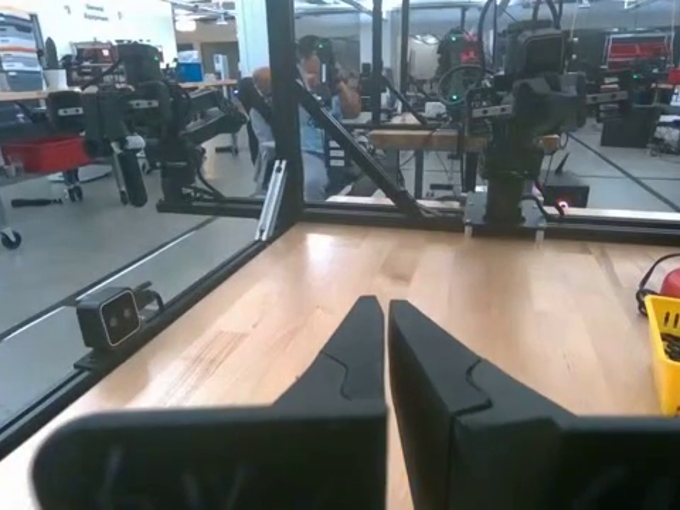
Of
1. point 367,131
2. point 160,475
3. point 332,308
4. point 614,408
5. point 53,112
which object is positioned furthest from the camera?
point 367,131

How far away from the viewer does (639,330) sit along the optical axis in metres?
0.452

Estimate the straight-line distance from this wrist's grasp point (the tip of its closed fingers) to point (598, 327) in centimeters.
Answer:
43.1

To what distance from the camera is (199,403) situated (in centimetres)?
36.8

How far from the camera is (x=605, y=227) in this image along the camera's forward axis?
2.287 ft

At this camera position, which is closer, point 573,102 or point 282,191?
point 573,102

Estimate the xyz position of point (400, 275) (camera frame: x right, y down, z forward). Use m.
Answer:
(0.078, 0.026, 0.594)

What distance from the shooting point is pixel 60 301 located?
2440 millimetres

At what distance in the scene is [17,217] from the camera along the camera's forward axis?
3.899 m

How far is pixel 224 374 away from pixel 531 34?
1.644 feet

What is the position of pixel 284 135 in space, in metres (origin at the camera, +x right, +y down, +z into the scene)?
(-0.093, -0.201, 0.774)

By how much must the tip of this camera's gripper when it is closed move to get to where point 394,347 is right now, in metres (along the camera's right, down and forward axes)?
(-0.002, -0.001, -0.020)

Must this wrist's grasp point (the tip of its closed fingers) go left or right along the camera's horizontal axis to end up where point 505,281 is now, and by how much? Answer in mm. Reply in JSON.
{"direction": "right", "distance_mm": 192}

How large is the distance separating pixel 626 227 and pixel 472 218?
233mm

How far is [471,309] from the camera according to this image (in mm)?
502

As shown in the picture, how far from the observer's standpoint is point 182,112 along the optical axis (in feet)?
2.713

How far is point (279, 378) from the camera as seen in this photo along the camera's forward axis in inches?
15.59

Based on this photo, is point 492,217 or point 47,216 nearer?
point 492,217

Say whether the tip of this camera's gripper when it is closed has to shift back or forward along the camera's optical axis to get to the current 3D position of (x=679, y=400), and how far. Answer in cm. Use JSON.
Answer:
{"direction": "forward", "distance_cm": 20.9}

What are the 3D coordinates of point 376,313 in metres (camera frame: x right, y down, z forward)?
(0.007, 0.012, 0.094)

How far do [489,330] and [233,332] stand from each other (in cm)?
25.9

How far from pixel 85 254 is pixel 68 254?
118mm

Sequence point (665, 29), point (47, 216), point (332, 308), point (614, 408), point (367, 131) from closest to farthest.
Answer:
point (614, 408) < point (332, 308) < point (367, 131) < point (47, 216) < point (665, 29)

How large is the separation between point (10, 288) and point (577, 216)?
2.928 m

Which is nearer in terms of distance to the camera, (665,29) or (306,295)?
(306,295)

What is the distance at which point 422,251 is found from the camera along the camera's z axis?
2.192 ft

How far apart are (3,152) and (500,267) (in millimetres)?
4068
